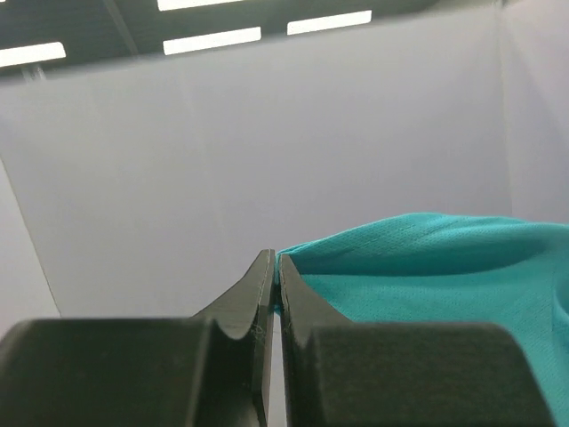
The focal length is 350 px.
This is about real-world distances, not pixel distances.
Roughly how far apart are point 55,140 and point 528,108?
1.136m

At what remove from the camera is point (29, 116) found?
718mm

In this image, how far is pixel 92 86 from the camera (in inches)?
28.92

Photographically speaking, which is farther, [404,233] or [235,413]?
[404,233]

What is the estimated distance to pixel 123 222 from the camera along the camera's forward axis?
786 millimetres

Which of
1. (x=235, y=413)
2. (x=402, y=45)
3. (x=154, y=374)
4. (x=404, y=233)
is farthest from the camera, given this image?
(x=402, y=45)

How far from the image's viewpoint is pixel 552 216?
0.896 meters

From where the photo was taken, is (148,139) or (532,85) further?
(532,85)

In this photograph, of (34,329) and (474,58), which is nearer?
(34,329)

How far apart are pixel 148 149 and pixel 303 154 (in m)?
0.360

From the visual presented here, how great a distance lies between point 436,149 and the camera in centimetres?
92.0

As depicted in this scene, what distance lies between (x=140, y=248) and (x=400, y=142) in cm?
69.4

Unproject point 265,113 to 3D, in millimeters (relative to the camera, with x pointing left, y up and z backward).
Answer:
(28, 242, -816)

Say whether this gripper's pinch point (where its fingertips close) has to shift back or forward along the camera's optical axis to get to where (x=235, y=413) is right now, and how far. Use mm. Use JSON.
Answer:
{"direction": "back", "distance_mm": 98}

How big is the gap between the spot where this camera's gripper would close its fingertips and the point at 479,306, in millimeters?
96

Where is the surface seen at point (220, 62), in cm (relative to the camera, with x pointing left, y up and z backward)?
(12.9, 34.6, -78.0)

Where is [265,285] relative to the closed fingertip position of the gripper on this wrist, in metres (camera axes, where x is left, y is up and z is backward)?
(0.002, -0.002, 0.046)

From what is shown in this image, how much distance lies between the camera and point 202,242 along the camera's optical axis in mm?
827

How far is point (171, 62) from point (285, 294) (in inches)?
31.10

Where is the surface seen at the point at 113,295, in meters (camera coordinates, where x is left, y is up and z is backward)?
(0.382, -0.184, -0.807)

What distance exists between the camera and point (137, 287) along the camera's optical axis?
814mm

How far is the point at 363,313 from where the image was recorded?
14.8 cm

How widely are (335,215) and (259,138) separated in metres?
0.271

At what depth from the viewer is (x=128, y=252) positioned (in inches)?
31.39

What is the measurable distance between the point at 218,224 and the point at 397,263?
0.696m

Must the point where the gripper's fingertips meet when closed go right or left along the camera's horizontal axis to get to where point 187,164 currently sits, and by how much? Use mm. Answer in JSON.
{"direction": "left", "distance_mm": 205}

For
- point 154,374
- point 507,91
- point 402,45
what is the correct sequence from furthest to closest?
point 507,91 → point 402,45 → point 154,374
